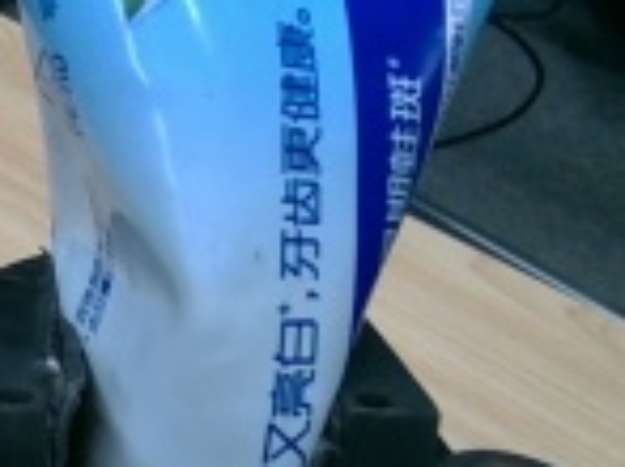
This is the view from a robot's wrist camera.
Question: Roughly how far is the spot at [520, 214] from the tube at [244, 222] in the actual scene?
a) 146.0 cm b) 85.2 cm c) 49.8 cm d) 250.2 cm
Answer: a) 146.0 cm

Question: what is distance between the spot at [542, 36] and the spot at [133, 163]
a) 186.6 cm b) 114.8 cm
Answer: a) 186.6 cm

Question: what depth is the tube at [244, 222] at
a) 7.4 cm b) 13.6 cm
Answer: a) 7.4 cm

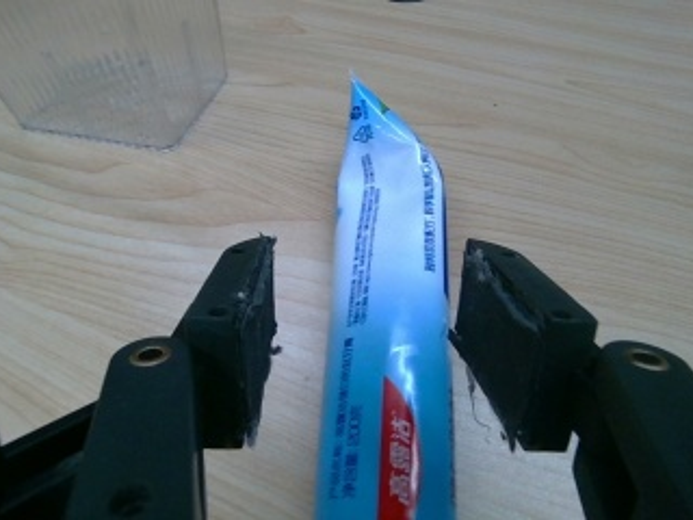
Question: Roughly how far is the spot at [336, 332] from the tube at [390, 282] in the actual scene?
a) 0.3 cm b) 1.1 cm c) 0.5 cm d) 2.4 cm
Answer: d) 2.4 cm

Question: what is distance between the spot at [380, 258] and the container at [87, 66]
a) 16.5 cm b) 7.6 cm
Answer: a) 16.5 cm

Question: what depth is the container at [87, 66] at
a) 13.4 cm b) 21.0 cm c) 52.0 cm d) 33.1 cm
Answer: b) 21.0 cm

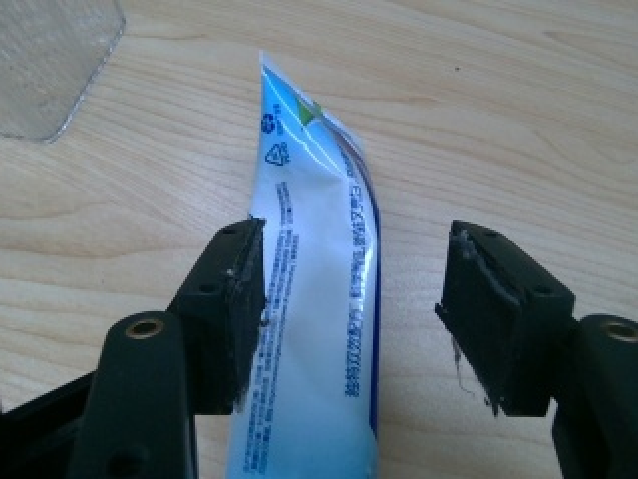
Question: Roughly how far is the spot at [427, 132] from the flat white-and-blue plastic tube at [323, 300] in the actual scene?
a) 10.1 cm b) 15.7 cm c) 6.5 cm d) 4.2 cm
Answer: a) 10.1 cm

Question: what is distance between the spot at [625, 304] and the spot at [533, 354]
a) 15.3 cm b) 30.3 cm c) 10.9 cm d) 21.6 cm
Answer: c) 10.9 cm

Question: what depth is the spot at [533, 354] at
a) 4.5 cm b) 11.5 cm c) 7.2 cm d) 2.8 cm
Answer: c) 7.2 cm

